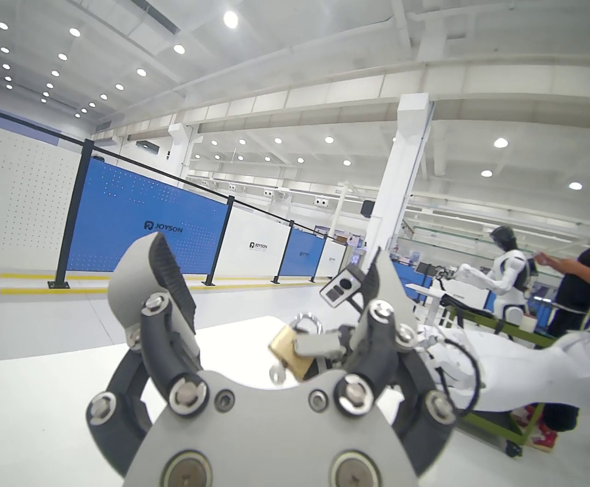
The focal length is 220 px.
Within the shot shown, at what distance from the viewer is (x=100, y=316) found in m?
1.418

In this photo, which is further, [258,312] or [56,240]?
[258,312]

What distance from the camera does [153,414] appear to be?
32.9cm

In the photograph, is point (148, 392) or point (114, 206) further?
point (114, 206)

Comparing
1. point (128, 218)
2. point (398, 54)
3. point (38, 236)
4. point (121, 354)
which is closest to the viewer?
point (121, 354)

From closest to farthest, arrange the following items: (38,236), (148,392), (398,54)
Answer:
(148,392) < (38,236) < (398,54)

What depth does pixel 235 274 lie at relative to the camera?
3073 millimetres

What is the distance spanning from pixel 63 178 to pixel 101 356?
1707 mm

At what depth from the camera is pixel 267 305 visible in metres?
2.610

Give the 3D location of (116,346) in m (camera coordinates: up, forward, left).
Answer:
(-0.209, 0.443, 0.340)

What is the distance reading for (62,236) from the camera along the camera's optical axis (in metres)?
1.529

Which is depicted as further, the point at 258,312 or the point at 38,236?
the point at 258,312

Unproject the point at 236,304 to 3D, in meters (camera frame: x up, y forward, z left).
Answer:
(-0.624, 2.374, 0.458)

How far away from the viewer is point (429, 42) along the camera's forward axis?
5.056m

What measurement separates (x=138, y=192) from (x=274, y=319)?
1730 millimetres

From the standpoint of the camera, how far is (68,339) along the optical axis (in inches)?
44.56

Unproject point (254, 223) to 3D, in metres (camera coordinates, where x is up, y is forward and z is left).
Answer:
(0.307, 3.053, 0.339)

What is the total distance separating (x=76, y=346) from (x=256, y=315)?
1433 mm

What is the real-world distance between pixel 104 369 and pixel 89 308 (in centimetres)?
146.7

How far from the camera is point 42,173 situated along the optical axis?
1.342 metres

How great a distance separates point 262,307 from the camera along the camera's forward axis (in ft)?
8.237

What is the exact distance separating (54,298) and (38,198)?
0.687m

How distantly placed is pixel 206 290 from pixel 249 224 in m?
1.037
